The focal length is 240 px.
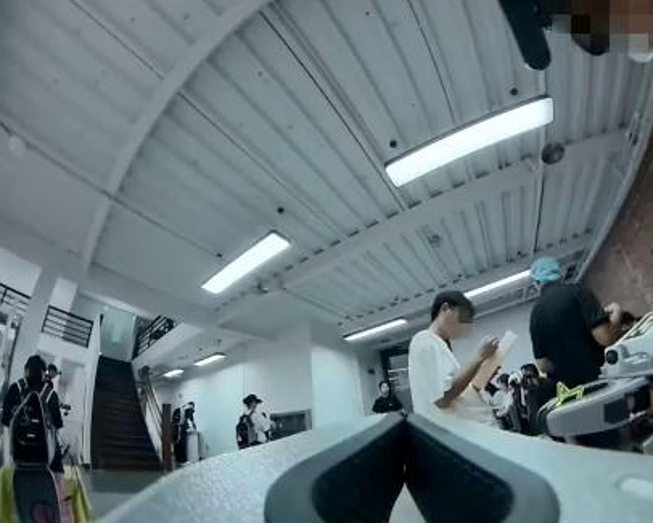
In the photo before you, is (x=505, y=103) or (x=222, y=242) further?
(x=222, y=242)

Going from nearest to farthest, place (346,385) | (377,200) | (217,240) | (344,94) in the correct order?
(344,94) < (377,200) < (217,240) < (346,385)

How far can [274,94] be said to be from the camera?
1599mm

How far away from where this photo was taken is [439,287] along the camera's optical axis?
3.80m

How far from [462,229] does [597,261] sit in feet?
8.90

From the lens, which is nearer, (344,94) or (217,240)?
(344,94)

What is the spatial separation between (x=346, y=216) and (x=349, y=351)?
9.811 ft

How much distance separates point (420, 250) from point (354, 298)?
147.1 centimetres

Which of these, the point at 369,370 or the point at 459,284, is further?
the point at 369,370

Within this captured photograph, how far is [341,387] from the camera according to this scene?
4029mm

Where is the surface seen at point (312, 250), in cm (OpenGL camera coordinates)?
(-16.1, 13.2, -294.7)

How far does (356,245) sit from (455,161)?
4.336 ft

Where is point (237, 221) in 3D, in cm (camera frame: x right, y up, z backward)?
(-89.9, 40.6, -253.4)

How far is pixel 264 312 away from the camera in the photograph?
4.15 meters

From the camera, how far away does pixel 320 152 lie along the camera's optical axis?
1.96 meters

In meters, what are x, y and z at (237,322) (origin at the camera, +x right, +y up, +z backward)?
(-1.581, -1.018, -4.257)

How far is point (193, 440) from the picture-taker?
4.72 m

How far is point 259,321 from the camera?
4374mm

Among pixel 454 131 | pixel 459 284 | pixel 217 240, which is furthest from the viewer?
pixel 459 284

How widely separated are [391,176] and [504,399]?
3233mm

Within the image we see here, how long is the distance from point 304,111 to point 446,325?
1.73 meters

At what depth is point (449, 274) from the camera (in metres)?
3.49

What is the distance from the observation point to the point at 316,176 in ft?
7.03
